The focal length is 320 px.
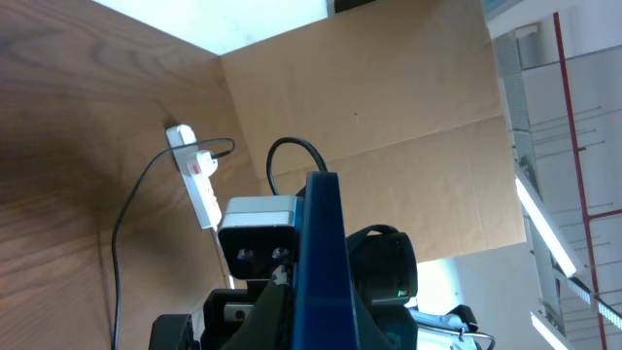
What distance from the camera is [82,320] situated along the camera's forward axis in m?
0.337

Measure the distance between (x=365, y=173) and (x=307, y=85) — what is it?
1.066ft

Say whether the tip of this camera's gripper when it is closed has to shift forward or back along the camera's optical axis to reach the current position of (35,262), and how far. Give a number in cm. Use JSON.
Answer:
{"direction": "forward", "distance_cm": 21.1}

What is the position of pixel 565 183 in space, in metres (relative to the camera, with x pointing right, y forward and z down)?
(2.329, 2.894, 0.074)

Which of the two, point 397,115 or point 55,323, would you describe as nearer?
point 55,323

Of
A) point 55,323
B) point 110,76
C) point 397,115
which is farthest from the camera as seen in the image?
point 397,115

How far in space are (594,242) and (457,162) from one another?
3.058 metres

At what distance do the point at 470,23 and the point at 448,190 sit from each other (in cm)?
47.7

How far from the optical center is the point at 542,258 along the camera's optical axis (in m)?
3.343

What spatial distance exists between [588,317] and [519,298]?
584 mm

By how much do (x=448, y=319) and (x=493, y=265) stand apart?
3.704m

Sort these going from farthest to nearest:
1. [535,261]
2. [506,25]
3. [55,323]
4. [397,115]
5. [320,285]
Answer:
[535,261], [506,25], [397,115], [55,323], [320,285]

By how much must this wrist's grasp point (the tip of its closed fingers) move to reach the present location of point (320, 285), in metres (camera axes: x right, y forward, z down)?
(0.002, -0.024, -0.009)

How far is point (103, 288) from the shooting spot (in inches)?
14.67

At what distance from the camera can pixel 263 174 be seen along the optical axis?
3.389 feet

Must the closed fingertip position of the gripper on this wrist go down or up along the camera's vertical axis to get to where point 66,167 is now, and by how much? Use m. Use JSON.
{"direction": "up", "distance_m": 0.043}

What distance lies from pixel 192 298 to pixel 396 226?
0.667 meters

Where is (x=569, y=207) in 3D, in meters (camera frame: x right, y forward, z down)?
(2.391, 2.926, 0.302)

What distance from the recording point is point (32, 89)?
35.0 centimetres

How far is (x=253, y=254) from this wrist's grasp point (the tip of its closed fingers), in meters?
0.076

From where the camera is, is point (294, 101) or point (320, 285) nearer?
point (320, 285)

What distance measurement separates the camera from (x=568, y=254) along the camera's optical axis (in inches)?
99.77

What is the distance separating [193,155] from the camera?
58.1 centimetres

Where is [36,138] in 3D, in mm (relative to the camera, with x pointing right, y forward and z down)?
(-302, 340, -40)

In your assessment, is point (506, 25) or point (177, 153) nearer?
point (177, 153)

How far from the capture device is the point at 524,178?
120.75 inches

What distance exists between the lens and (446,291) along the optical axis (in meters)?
3.560
